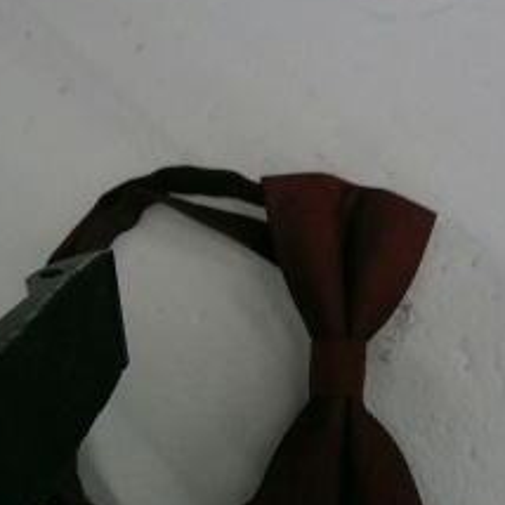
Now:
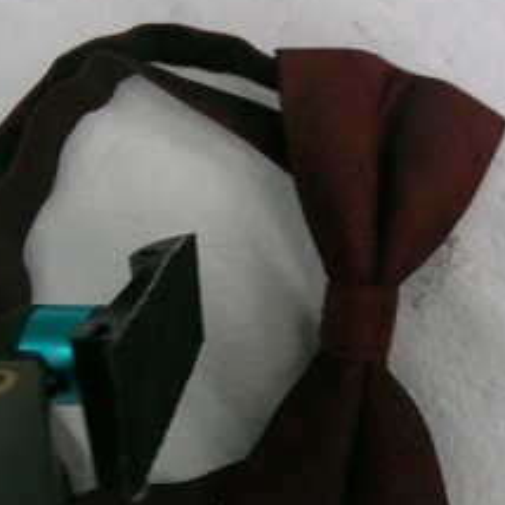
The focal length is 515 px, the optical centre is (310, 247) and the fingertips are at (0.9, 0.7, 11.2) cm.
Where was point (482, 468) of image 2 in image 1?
[455, 491]
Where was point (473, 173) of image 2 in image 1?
[414, 252]
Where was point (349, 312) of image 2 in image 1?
[329, 359]
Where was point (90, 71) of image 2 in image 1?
[125, 202]
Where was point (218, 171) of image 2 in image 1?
[222, 269]
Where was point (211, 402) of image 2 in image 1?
[228, 454]
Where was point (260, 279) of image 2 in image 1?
[259, 349]
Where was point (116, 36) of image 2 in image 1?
[145, 177]
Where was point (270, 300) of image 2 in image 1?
[268, 365]
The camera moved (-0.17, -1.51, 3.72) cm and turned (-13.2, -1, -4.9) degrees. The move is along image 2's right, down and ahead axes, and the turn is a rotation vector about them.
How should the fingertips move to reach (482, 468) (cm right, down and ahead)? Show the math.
Match in image 1: (455, 491)
Lens distortion: small
Without the rotation = (455, 491) rotated by (13.2, 1, 4.9) degrees = (438, 369)
Parallax in y = 369 - 468 = -99 px
Pixels from centre = 369 - 247 = 122 px
Depth = (focal length * move down - pixels from centre * move ahead) / parallax = (515 * (-1.51) - 122 * 3.72) / (-99) = (-777.65 - 453.84) / (-99) = -1231.49 / (-99) = 12.4 cm
Right of the camera = (x - centre x) * depth / focal length = (482 - 310) * 12.4 / 515 = 4.1 cm
Down from the camera = (y - centre y) * depth / focal length = (468 - 247) * 12.4 / 515 = 5.3 cm
From the fingertips = (right, down, depth) - fingertips = (4.1, 5.3, 12.4) - (0.9, 0.7, 11.2) = (3.2, 4.6, 1.2) cm
If I closed now, would that point be between the fingertips? no
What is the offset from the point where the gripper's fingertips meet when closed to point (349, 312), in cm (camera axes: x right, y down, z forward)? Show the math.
Match in image 1: (329, 359)
Lens distortion: small
Without the rotation = (329, 359) rotated by (13.2, 1, 4.9) degrees = (333, 240)
Parallax in y = 240 - 312 = -72 px
Pixels from centre = 240 - 247 = -7 px
Depth = (focal length * move down - pixels from centre * move ahead) / parallax = (515 * (-1.51) - (-7) * 3.72) / (-72) = (-777.65 - (-26.04)) / (-72) = -751.61 / (-72) = 10.4 cm
Right of the camera = (x - centre x) * depth / focal length = (349 - 310) * 10.4 / 515 = 0.8 cm
Down from the camera = (y - centre y) * depth / focal length = (312 - 247) * 10.4 / 515 = 1.3 cm
From the fingertips = (right, down, depth) - fingertips = (0.8, 1.3, 10.4) - (0.9, 0.7, 11.2) = (-0.1, 0.6, -0.8) cm
If I closed now, would that point be between the fingertips? yes
